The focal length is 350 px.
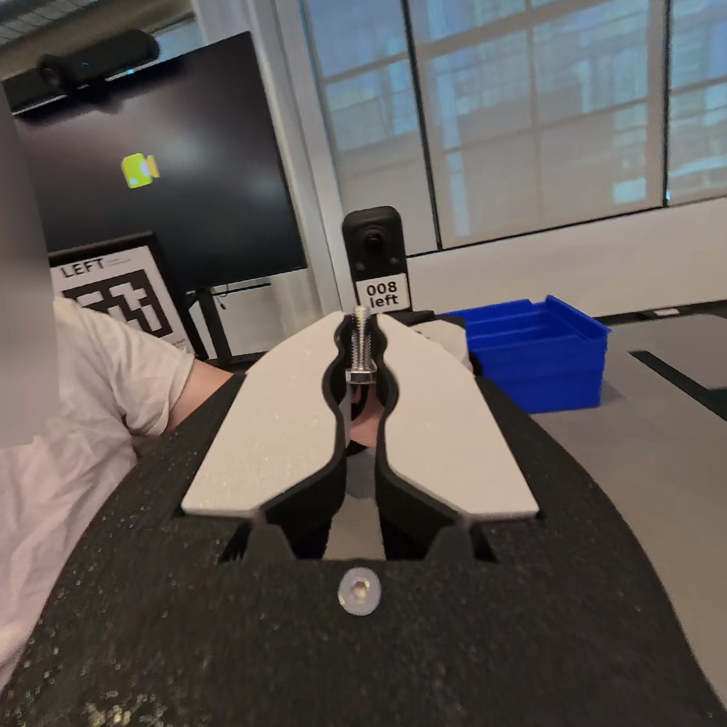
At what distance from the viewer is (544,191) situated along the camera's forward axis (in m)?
2.51

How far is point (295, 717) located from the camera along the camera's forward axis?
41 mm

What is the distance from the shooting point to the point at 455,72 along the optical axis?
232.3 centimetres

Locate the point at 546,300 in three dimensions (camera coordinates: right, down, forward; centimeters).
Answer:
(30.3, -10.7, 58.4)

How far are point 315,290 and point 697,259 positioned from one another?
2766 mm

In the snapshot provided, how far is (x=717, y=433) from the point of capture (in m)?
0.36

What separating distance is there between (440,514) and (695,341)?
27.23 inches

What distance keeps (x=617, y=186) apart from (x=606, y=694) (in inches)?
126.84

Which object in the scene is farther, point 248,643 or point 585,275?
point 585,275

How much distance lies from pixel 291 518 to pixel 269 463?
0.01 m

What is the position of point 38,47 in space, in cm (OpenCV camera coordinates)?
(-228.2, -222.3, 235.4)

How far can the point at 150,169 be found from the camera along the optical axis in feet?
5.17

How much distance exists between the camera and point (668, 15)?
2051mm

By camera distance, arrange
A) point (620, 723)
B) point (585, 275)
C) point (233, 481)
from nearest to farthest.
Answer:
1. point (620, 723)
2. point (233, 481)
3. point (585, 275)

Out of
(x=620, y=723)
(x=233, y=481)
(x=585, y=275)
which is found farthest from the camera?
(x=585, y=275)

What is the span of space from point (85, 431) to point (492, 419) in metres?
0.43

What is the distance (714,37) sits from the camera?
6.742ft

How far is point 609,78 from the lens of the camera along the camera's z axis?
86.98 inches

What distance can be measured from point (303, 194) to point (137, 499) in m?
2.72

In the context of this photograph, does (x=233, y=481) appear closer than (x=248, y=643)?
No

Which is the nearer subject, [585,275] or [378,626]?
[378,626]

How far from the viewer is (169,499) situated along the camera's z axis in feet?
0.21

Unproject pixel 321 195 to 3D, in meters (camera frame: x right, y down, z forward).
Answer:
(-0.331, -1.314, 2.689)
